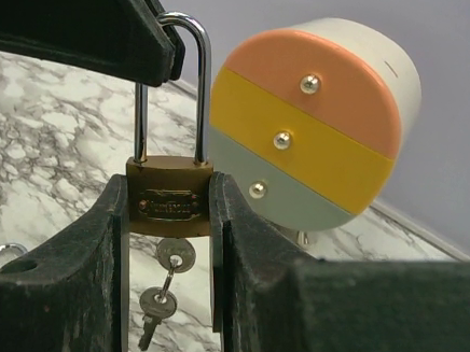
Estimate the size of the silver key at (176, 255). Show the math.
Physical span ≈ 1.4 cm
Endpoints: (156, 255), (195, 255)
Span in the image = 195 − 156 = 39 px
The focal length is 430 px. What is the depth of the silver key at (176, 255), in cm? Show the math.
Depth = focal length × physical span ÷ span in the image = 430 × 1.4 ÷ 39 = 15.4 cm
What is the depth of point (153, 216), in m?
0.145
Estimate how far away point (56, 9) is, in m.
0.130
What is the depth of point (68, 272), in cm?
6.6
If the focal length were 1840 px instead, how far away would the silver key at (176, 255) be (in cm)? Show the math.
Depth = focal length × physical span ÷ span in the image = 1840 × 1.4 ÷ 39 = 66.1 cm
